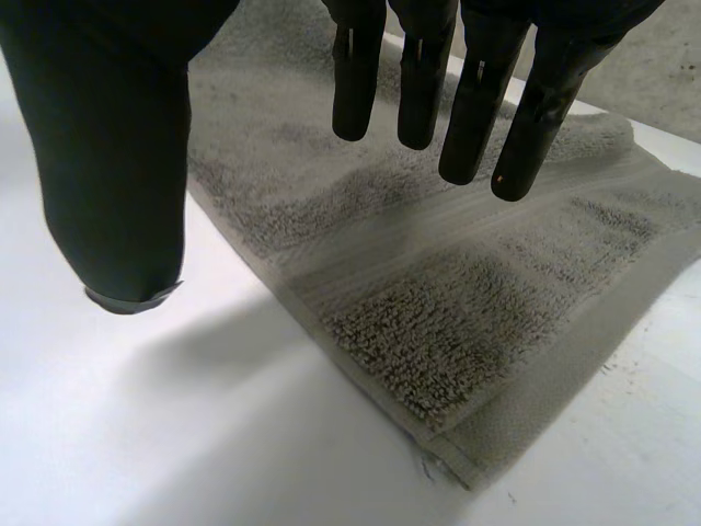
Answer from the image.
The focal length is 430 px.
Measured from the camera, the surface at x=451, y=489 is 115 millimeters away.
Looking through the camera, the surface at x=359, y=403 is about 129 millimeters away.
The distance between the lens and the surface at x=26, y=403 is 114 millimeters.
From the viewpoint of this photo, the towel at x=438, y=285 is 180 millimeters away.
